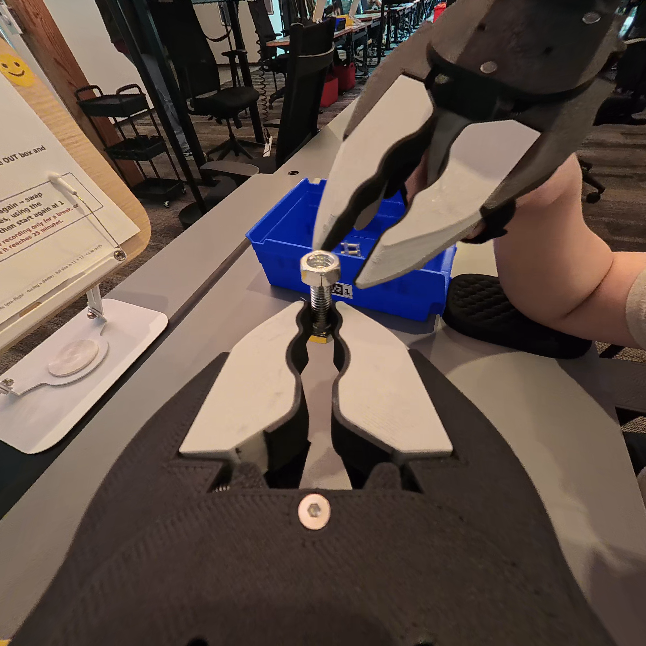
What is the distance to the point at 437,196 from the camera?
0.365ft

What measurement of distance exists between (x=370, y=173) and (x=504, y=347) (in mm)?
347

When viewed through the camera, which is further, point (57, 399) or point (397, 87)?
point (57, 399)

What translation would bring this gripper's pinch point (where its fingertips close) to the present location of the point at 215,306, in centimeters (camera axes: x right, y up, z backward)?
(-17.9, 1.9, -30.8)

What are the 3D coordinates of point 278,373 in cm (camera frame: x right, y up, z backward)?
(-1.4, -1.6, -8.6)

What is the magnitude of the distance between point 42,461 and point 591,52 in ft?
1.765

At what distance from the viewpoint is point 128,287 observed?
0.497 m

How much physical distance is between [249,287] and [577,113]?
1.431 ft

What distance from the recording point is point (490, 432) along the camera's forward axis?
6.8 centimetres

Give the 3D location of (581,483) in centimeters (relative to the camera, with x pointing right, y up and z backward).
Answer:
(25.1, -15.6, -26.2)

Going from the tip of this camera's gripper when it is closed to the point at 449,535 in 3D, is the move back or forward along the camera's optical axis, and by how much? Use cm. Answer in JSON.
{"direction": "back", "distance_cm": 9.7}

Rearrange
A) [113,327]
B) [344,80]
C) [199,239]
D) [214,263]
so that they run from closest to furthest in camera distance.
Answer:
[113,327] < [214,263] < [199,239] < [344,80]

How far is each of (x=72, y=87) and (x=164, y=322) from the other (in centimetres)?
281.4

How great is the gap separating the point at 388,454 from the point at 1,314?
36.4cm

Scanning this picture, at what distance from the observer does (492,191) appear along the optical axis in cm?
10.7

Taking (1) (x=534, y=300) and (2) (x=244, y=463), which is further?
(1) (x=534, y=300)

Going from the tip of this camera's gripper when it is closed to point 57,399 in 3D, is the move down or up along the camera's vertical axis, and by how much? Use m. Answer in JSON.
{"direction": "down", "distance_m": 0.108}

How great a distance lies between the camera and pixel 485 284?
41.9 centimetres

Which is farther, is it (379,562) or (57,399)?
(57,399)

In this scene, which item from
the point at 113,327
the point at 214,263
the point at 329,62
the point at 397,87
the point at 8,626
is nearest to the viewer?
the point at 397,87

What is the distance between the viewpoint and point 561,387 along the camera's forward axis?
326 mm

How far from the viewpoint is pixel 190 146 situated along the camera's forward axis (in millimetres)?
2207

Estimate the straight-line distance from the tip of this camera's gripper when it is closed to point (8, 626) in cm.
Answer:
37.3

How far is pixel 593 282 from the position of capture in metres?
0.271

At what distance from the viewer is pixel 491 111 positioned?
12.3 centimetres

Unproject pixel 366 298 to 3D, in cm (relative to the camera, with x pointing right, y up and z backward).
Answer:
(6.5, 3.7, -40.7)

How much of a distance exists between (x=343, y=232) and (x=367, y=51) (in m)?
6.944
